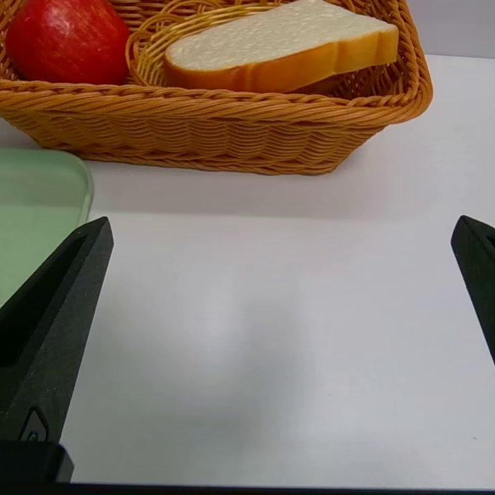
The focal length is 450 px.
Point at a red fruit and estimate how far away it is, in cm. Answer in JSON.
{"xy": [69, 33], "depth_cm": 27.8}
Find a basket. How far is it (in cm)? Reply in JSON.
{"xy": [264, 133], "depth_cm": 28.1}
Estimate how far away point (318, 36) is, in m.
0.274
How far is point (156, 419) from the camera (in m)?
0.234
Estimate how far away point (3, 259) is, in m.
0.281
